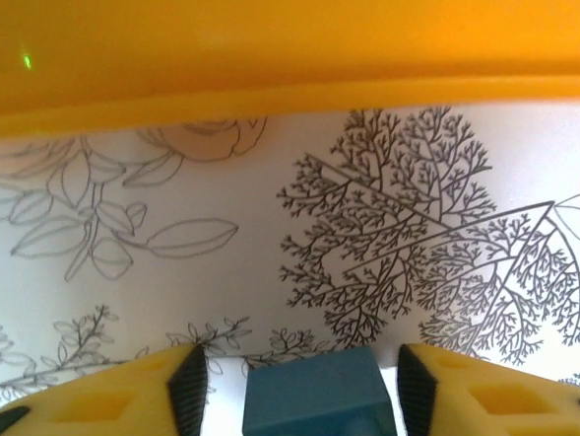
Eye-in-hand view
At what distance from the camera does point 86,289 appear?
approximately 3.5 inches
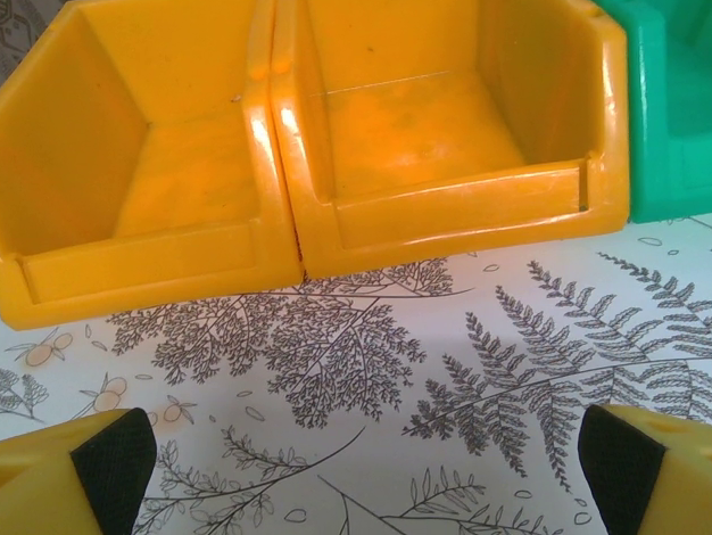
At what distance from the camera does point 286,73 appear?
approximately 6.3 inches
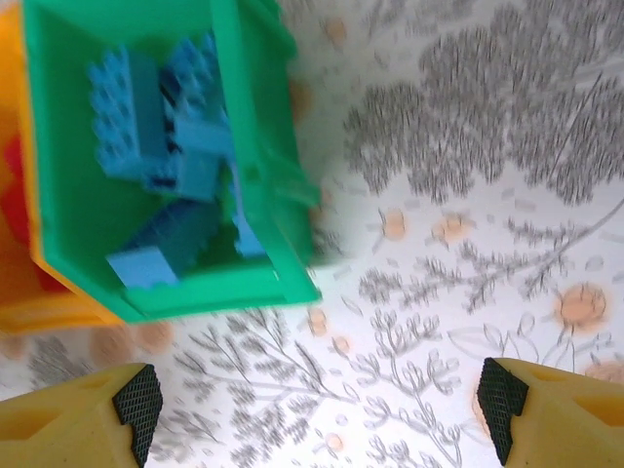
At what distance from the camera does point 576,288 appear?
approximately 6.8 inches
